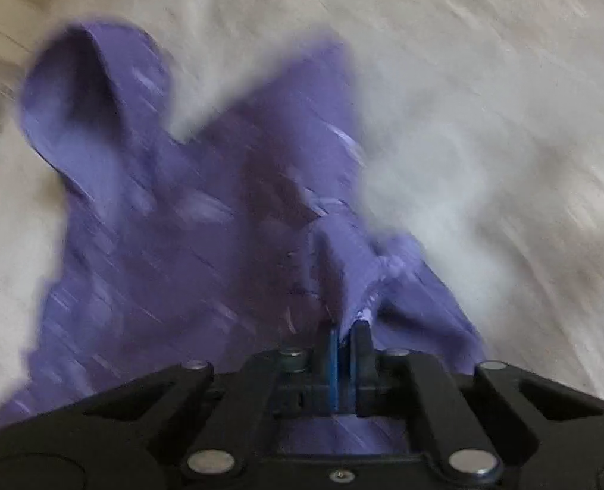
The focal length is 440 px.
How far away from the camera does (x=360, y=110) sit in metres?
0.242

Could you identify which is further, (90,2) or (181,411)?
(90,2)

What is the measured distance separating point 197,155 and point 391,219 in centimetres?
15.0

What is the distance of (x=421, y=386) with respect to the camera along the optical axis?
0.082 metres

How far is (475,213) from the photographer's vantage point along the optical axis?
182 mm

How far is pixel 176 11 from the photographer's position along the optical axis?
1.574ft

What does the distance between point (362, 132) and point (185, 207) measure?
123 mm

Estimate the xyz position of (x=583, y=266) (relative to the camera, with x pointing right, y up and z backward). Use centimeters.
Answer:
(10.4, -0.8, -14.1)

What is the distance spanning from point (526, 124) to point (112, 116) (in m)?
0.455

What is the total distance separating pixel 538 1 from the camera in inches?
6.98

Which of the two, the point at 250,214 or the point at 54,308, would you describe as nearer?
the point at 250,214

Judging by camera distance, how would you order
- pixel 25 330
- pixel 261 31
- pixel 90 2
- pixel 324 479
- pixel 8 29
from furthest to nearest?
pixel 8 29
pixel 90 2
pixel 25 330
pixel 261 31
pixel 324 479

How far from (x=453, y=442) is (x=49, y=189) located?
2.230 ft

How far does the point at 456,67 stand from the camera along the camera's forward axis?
0.205m

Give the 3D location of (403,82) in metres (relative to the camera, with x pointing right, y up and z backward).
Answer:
(0.054, 0.089, -0.227)

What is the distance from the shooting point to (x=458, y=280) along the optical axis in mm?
180

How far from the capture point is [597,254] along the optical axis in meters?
0.138

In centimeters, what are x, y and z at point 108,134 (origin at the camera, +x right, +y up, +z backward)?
(-22.6, 12.6, -46.7)

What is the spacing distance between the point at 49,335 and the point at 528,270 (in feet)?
1.369

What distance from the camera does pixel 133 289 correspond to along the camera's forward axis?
0.987ft

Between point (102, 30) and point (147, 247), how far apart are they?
0.218 m

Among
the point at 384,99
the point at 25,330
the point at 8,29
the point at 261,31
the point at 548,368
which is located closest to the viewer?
the point at 548,368

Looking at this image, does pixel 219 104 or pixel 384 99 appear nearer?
pixel 384 99
